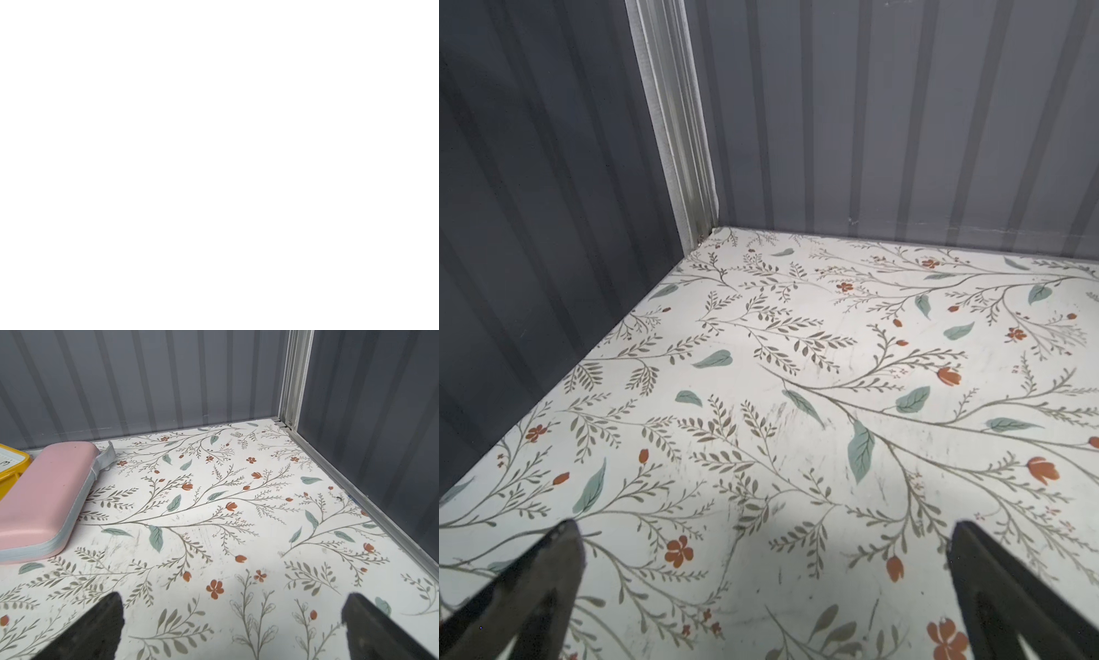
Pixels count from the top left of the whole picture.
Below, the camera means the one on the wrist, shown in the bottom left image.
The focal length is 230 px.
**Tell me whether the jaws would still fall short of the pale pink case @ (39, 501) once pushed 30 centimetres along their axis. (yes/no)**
no

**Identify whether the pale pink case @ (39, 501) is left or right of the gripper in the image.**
Compared with the jaws, the pale pink case @ (39, 501) is off to the left.

